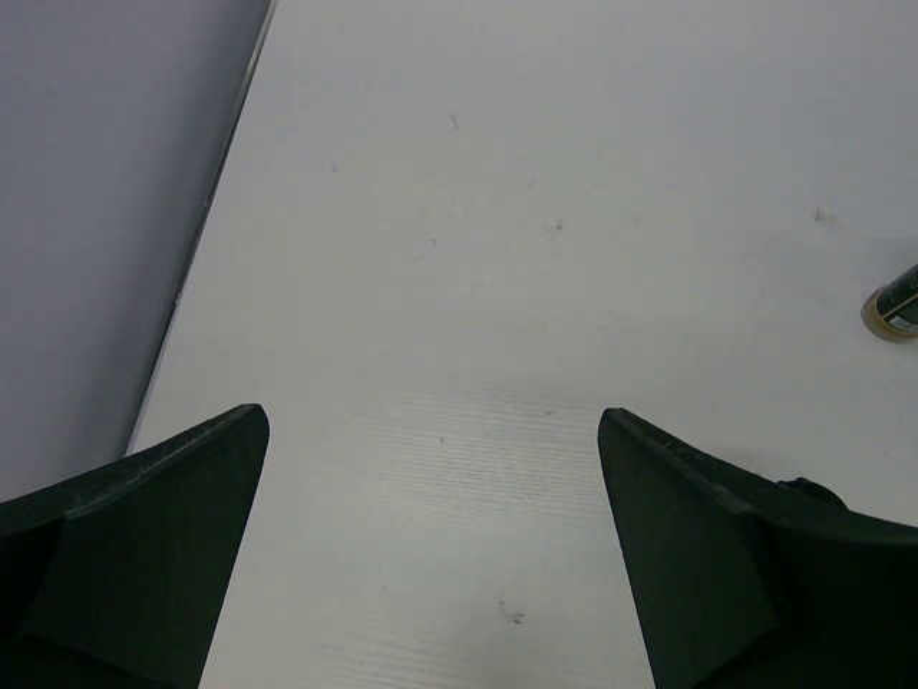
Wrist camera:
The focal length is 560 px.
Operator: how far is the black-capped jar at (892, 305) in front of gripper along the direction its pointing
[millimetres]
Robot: About 167 mm.
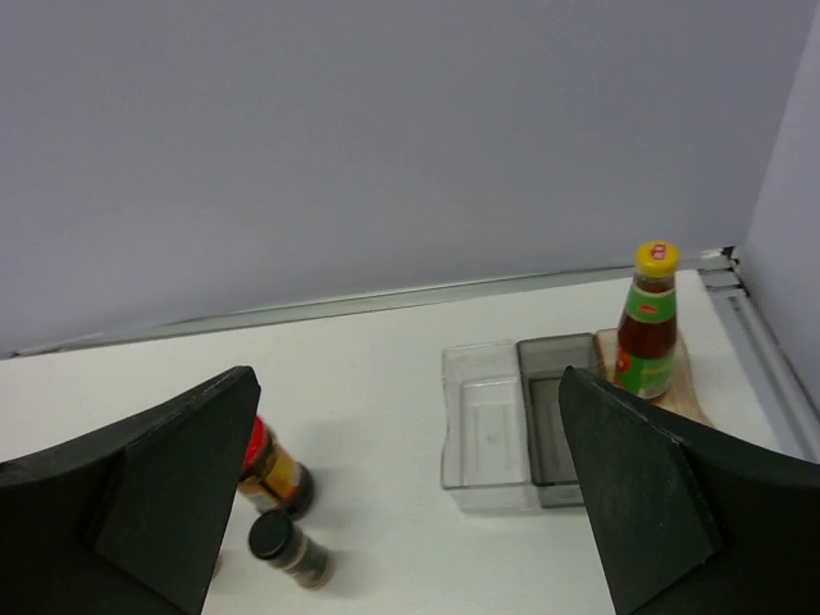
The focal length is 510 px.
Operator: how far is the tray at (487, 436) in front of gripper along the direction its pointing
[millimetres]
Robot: About 168 mm.
